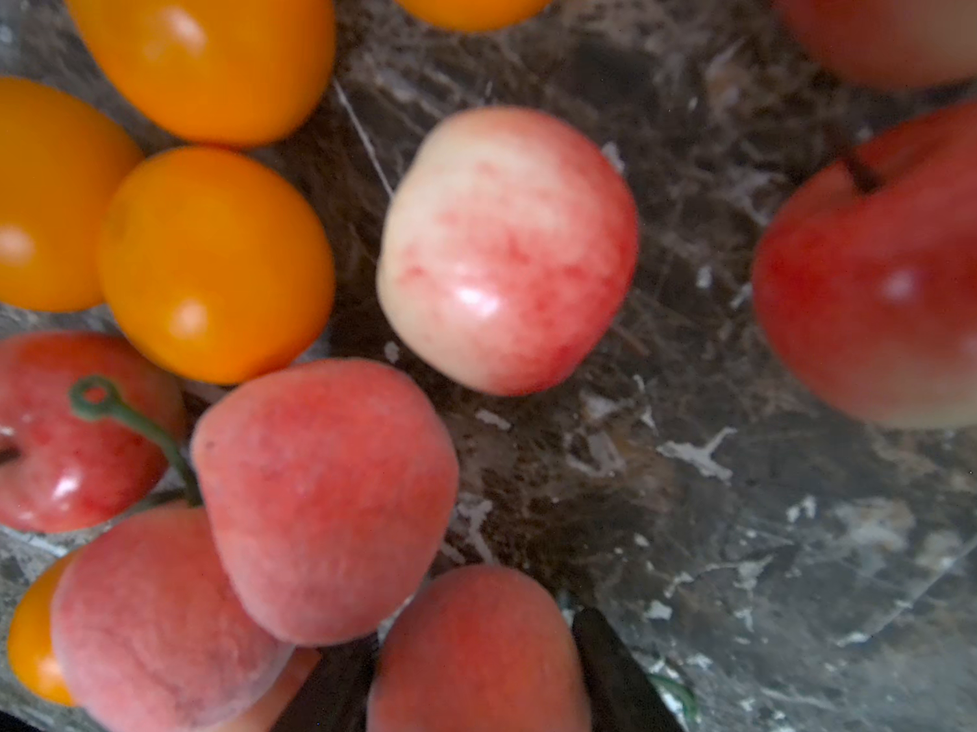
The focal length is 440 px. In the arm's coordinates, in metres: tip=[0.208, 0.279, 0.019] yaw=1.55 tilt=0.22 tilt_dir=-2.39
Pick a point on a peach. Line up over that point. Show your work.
Peach: at (480, 704)
Going straight down, the gripper lands at: (485, 599)
Gap right in the image ≈ 0.005 m
Gap up in the image ≈ 0.013 m (as if seen from straight overhead; perspective puts the point's pixel below the landing spot)
Image right, in the arm's axes = (cos(yaw), sin(yaw)) = (cos(1.55), sin(1.55)) = (0.021, 1.000)
Image up, in the arm's axes = (-sin(yaw), cos(yaw)) = (-1.000, 0.021)
Move = gap right × image right + gap up × image up = 0.005 × (0.021, 1.000) + 0.013 × (-1.000, 0.021) = (-0.013, 0.005) m
Goal = tip + move = (0.208, 0.279) + (-0.013, 0.005) = (0.195, 0.284) m
Distance to move = √((-0.013)² + 0.005²) = 0.014 m
Lined up before the move (within 0.02 m)? 0.014 < 0.02, so yes
